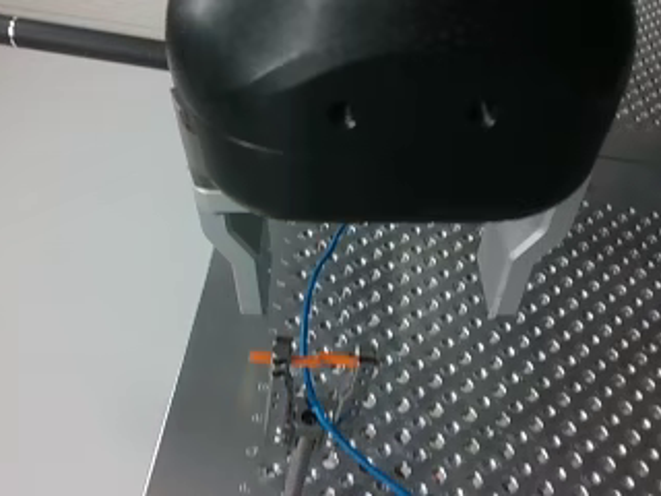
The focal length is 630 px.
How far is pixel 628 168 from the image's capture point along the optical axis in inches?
22.01

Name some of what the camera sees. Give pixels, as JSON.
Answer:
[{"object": "orange clip", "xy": [304, 360]}]

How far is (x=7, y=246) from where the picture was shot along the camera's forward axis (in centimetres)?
43.2

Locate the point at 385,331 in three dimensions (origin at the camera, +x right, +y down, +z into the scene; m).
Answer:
(0.035, 0.054, 0.404)

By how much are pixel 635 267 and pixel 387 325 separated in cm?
20.7

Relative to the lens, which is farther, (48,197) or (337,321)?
(48,197)

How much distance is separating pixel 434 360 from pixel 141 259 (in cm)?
21.1

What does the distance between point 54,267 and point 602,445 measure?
14.35 inches

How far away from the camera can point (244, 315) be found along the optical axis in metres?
0.397

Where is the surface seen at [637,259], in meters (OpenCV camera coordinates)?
(0.234, 0.009, 0.481)

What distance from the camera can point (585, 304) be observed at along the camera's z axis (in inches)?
17.38

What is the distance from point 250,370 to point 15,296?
0.532ft

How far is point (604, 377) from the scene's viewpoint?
40.2 centimetres

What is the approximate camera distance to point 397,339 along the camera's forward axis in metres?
0.399

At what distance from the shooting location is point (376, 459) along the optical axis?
0.343 metres

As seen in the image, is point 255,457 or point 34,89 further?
point 34,89

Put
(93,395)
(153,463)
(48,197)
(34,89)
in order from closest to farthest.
(153,463) < (93,395) < (48,197) < (34,89)

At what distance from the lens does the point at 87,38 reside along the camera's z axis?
0.633 meters
